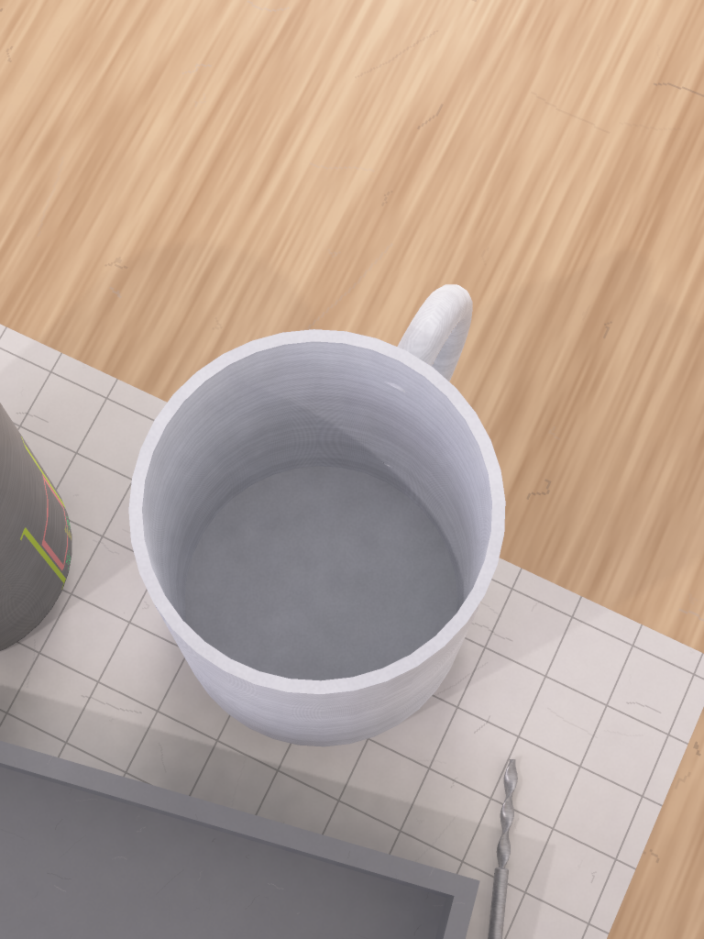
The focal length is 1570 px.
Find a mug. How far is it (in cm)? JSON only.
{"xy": [322, 524], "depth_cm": 46.2}
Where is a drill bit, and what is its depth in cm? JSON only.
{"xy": [502, 856], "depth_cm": 43.8}
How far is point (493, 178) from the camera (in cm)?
49.9
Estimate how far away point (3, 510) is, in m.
0.37
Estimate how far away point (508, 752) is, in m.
0.45
